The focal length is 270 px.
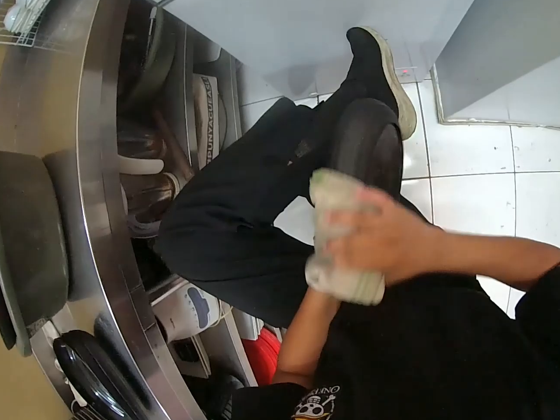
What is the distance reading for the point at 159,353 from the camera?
1.350ft

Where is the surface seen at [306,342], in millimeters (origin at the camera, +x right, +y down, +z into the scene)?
(36, 207, 380)

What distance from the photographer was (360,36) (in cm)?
43.6

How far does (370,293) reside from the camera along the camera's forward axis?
0.290 meters

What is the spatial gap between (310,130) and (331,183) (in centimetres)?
15.1

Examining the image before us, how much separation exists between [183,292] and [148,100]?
492mm

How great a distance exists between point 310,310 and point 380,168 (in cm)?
23.5

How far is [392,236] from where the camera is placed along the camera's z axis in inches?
11.27

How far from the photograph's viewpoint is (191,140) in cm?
64.1

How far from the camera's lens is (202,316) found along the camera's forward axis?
0.613 meters

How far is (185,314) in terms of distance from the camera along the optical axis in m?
0.578

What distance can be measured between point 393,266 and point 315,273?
0.096m

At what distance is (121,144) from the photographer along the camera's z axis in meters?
0.601

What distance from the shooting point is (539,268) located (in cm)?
22.1

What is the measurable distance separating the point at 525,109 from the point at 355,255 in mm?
1030

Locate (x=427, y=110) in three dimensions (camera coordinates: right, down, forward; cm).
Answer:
(53.2, -38.7, 83.5)

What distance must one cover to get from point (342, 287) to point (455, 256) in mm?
146

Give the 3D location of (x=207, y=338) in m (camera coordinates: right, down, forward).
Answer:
(-0.231, 0.375, 0.709)
